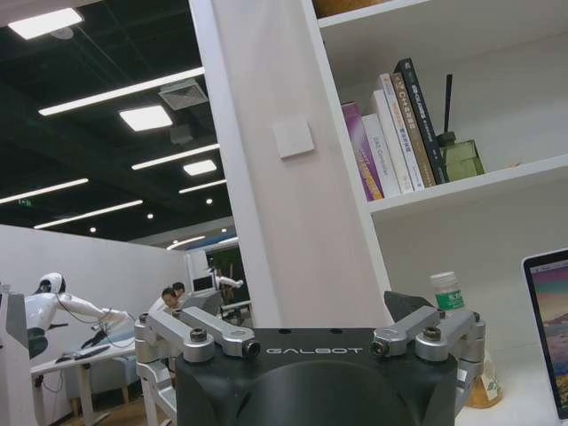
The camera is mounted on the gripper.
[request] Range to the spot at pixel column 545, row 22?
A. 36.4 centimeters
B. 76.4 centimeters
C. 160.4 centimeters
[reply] B.
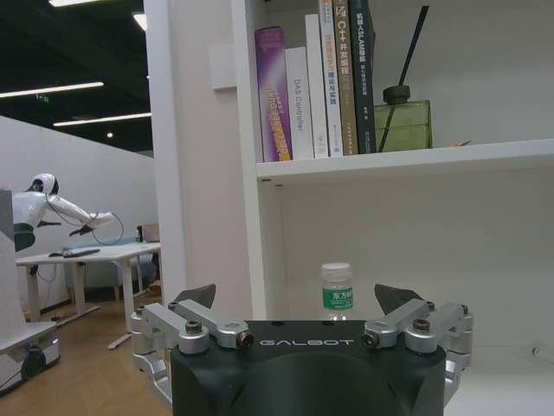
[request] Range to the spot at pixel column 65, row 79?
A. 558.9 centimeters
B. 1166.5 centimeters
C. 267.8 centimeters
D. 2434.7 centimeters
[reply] A.
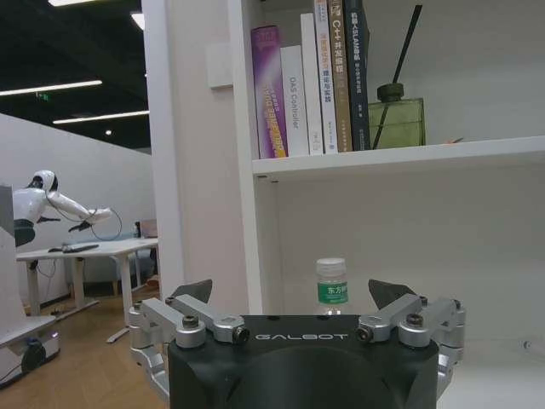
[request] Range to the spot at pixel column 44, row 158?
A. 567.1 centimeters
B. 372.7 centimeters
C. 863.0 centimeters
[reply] B.
